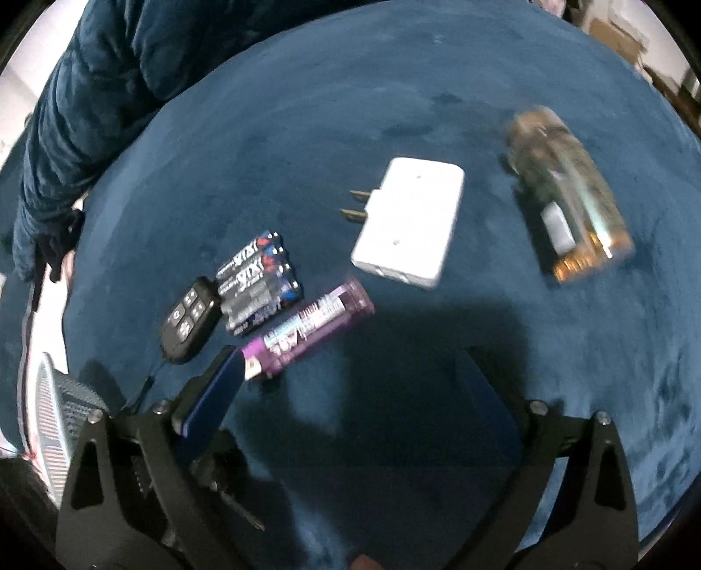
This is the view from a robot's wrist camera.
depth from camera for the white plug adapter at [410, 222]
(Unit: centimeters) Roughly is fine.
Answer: approx. 12 centimeters
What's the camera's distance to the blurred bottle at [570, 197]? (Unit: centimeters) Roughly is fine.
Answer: approx. 8 centimeters
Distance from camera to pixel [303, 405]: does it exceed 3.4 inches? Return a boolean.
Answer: true
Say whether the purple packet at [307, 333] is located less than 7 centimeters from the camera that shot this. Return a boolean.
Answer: false
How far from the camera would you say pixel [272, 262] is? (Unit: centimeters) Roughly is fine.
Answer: approx. 15 centimeters
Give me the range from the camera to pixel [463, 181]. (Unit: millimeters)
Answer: approx. 134 millimeters
